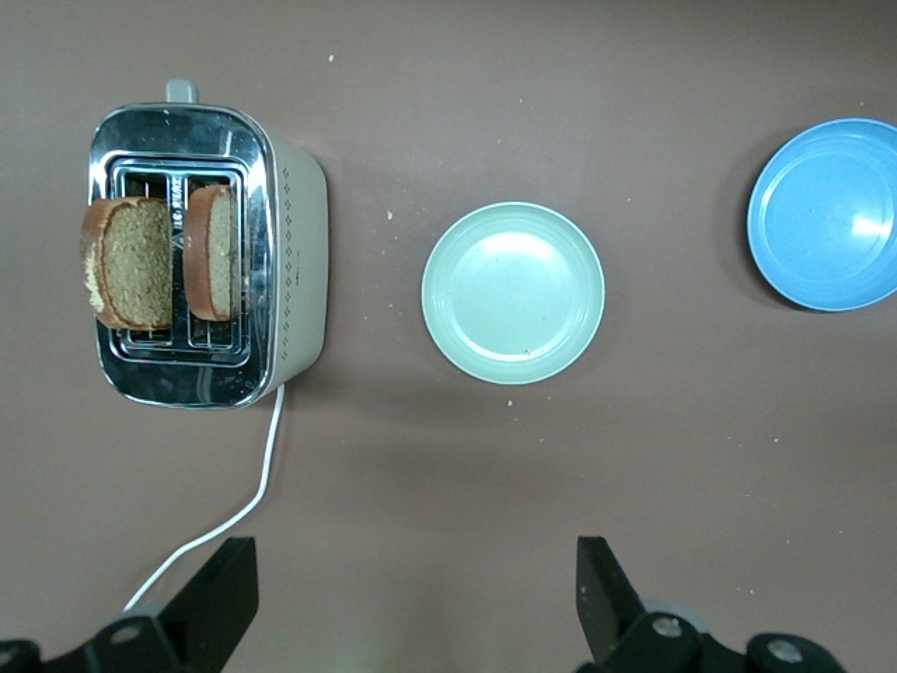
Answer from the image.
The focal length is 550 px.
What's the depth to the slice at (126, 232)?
41.4 cm
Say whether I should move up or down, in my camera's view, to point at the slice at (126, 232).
up
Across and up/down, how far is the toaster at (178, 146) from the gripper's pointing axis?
20.5 cm to the left, then 19.2 cm up
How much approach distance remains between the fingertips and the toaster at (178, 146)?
27.6 cm
